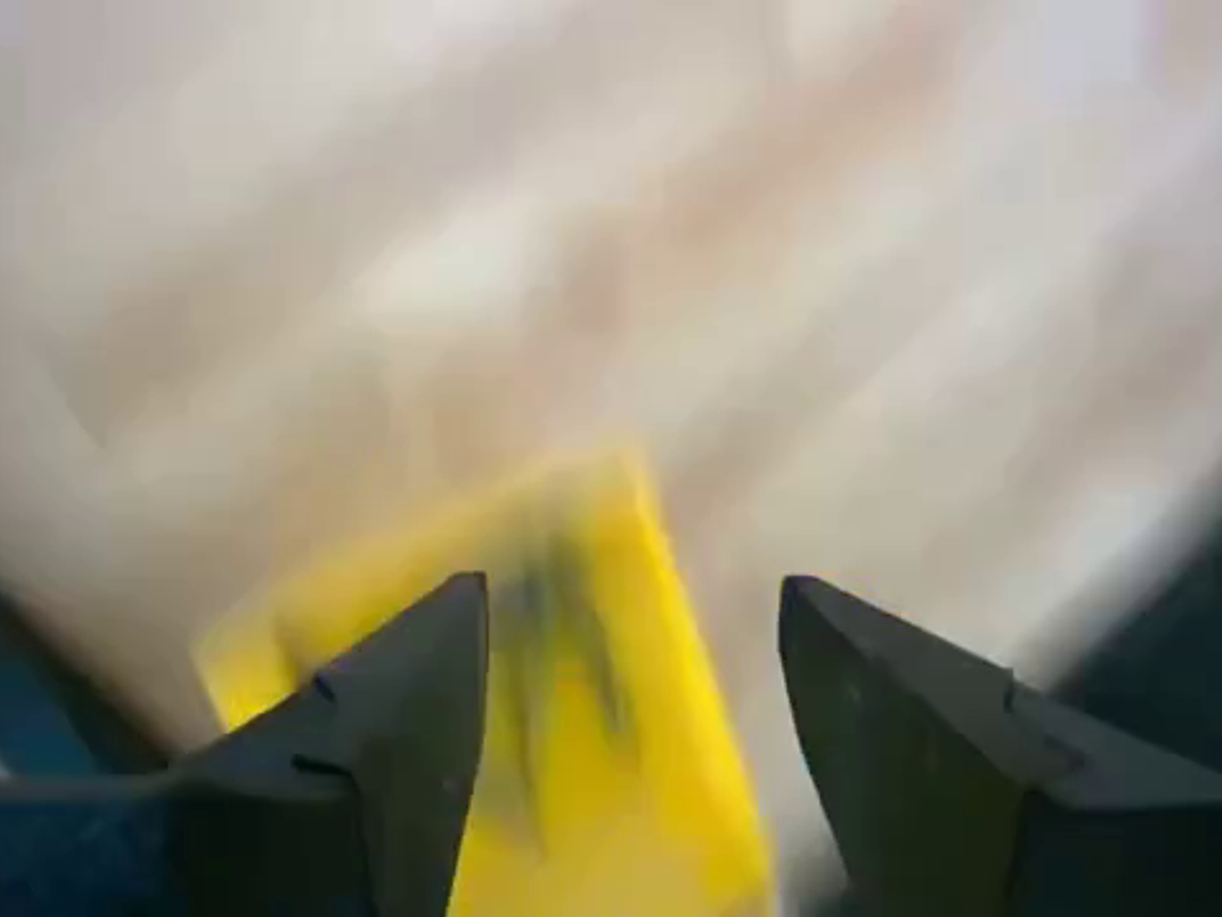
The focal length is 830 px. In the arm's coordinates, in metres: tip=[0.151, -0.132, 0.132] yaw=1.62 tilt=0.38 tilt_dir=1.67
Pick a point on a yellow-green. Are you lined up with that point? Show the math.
Yellow-green: pixel (614, 829)
Where the gripper would land: (417, 384)
Offset right in the image ≈ 0.041 m
Offset up in the image ≈ -0.129 m
Image right, in the arm's axes = (cos(yaw), sin(yaw)) = (cos(1.62), sin(1.62)) = (-0.049, 0.999)
Image up, in the arm's axes = (-sin(yaw), cos(yaw)) = (-0.999, -0.049)
Move = offset right · image right + offset up · image up = 0.041 · (-0.049, 0.999) + (-0.129) · (-0.999, -0.049) = (0.127, 0.047) m
New position = tip + move = (0.151, -0.132) + (0.127, 0.047) = (0.278, -0.085) m
Length of the move = √(0.127² + 0.047²) = 0.135 m
Lined up (within 0.02 m)? 0.135 ≥ 0.02, so no
